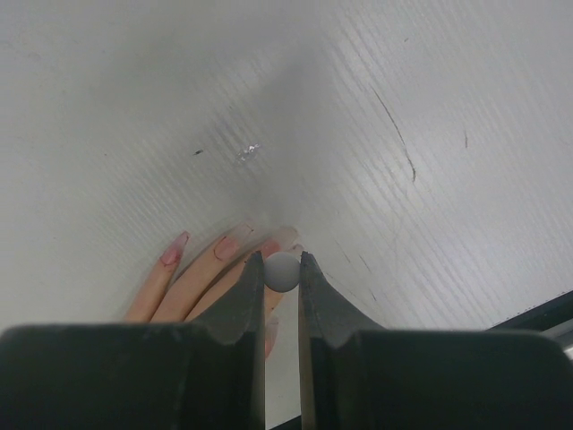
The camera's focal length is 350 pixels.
pixel x=49, y=21 vs pixel x=506, y=257, which is further away

Pixel x=506, y=257

What distance is pixel x=166, y=319 from the camera at (centimetres)?

Roughly 18.9 centimetres

Tell me the distance from the viewpoint to pixel x=500, y=219. Use centimetres.

Roughly 17.9 centimetres

Please tell me the depth of pixel x=63, y=25 as seen from the camera. Use centimetres.

Roughly 15.4 centimetres

